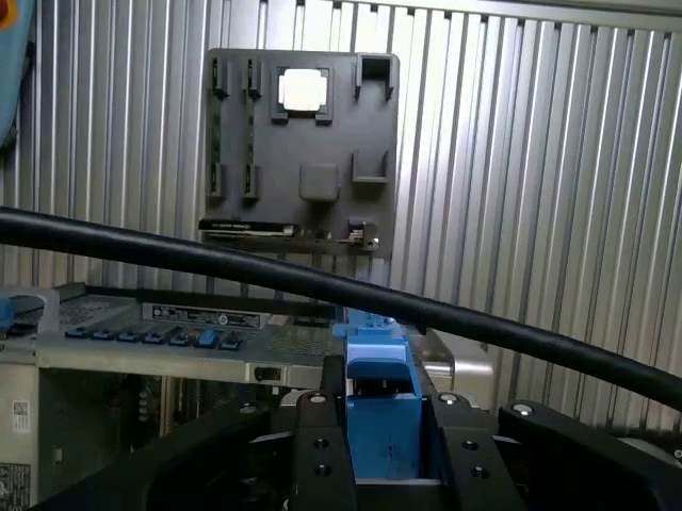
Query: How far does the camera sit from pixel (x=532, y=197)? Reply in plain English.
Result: The depth is 46.5 cm.
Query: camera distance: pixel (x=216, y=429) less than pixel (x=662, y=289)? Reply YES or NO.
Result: YES
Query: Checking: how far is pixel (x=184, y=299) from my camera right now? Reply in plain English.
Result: Around 45.9 cm.
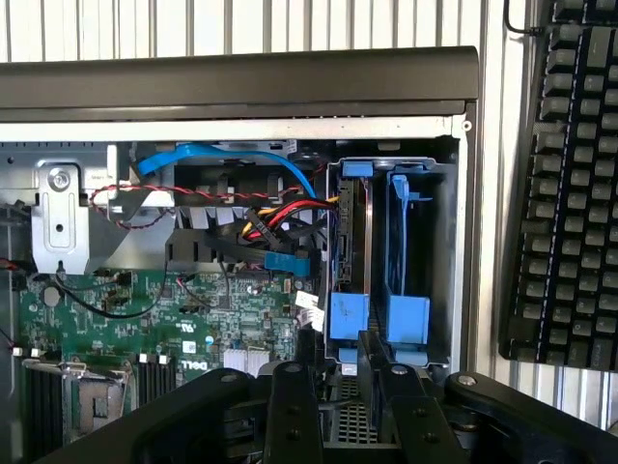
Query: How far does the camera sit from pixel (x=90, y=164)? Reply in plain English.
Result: The depth is 29.2 cm.
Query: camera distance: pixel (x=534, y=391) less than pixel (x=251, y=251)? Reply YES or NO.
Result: NO
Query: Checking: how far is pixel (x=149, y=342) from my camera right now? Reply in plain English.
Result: Around 38.4 cm.
